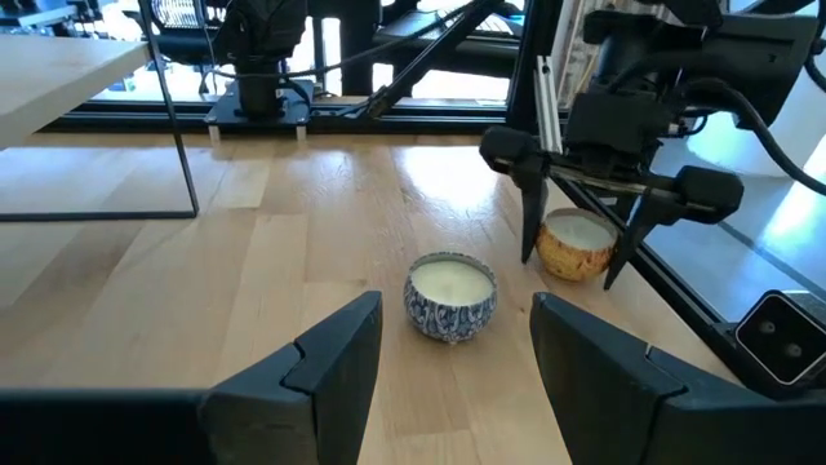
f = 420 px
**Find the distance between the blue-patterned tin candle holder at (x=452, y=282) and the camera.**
about 28.3 cm

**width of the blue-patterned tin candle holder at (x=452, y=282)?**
about 5.9 cm

